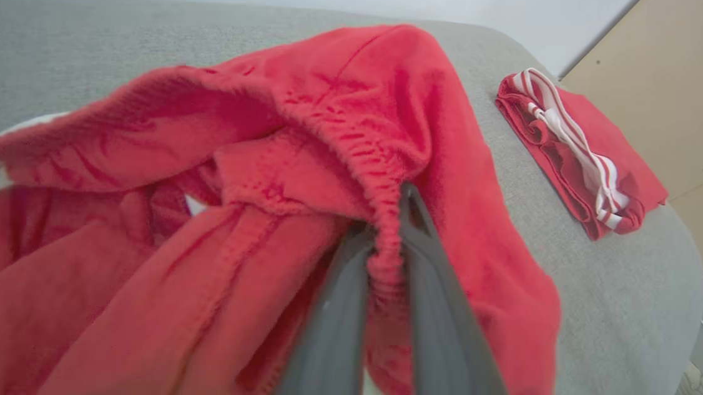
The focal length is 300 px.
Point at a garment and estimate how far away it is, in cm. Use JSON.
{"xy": [606, 183], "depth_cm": 25.3}
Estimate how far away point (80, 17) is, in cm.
18.6
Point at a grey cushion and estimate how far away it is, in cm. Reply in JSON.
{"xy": [70, 47], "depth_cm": 16.6}
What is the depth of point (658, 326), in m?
0.262
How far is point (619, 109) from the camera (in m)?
1.014
